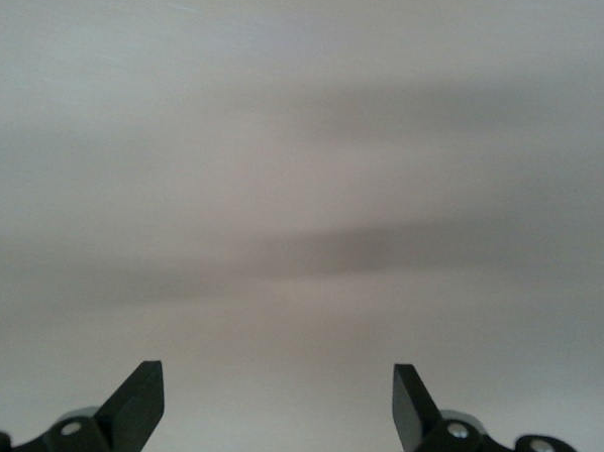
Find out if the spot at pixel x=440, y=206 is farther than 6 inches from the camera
yes

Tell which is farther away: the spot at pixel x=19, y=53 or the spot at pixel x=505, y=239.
the spot at pixel x=505, y=239

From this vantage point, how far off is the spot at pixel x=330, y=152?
10.0 inches

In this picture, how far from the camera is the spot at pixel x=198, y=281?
11.4 inches

